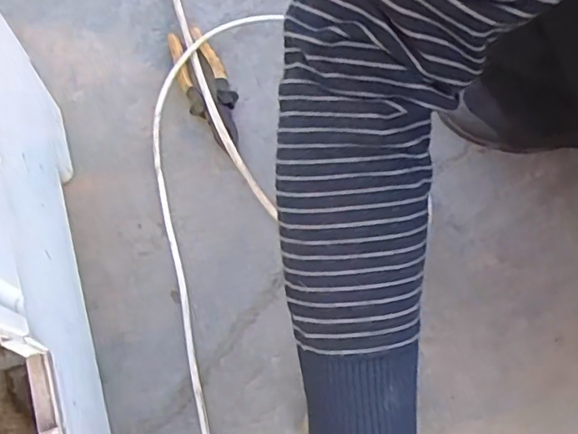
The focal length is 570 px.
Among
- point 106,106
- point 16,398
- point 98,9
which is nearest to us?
point 16,398

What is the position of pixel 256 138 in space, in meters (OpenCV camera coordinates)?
(-0.036, -0.088, 0.640)

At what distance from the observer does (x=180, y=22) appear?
0.727 meters

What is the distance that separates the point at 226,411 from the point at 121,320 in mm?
137

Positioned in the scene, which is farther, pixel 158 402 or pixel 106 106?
pixel 106 106

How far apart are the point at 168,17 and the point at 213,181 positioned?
0.796 feet

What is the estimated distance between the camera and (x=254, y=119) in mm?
658

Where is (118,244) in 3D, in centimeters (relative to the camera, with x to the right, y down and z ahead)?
(-17.7, 2.9, 59.7)

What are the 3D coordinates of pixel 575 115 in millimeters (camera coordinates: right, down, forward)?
(276, -98, 538)

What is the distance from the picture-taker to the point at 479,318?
567 millimetres

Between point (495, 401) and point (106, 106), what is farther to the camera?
point (106, 106)

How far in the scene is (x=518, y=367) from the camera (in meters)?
0.551

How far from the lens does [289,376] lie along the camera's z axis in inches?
21.29

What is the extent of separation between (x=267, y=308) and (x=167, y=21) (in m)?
0.390

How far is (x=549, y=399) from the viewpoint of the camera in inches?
21.18

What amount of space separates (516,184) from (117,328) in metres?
0.447

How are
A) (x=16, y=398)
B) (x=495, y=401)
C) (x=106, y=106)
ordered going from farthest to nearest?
1. (x=106, y=106)
2. (x=495, y=401)
3. (x=16, y=398)

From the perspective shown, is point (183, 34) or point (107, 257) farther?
point (183, 34)

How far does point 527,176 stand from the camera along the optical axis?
0.621 metres

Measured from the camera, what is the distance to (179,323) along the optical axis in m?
0.568

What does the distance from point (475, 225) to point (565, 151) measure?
0.135m

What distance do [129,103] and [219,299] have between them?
25.2 cm

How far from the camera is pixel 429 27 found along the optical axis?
24.2 centimetres
